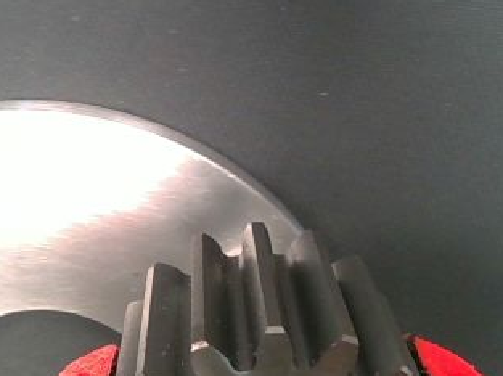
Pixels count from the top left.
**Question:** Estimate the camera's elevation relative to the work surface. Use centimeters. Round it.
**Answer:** 12

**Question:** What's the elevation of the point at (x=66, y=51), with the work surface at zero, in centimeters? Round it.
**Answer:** 0

